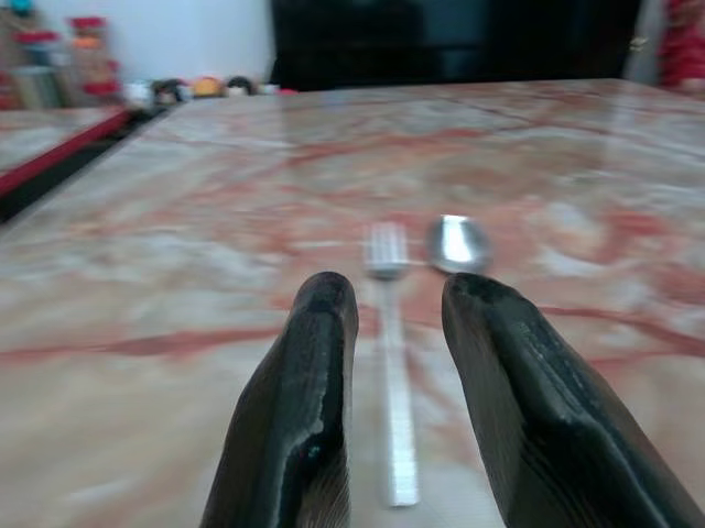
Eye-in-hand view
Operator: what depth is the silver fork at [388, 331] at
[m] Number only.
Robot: 0.230
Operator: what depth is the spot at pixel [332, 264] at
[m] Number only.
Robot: 0.296
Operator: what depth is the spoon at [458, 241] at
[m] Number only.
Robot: 0.282
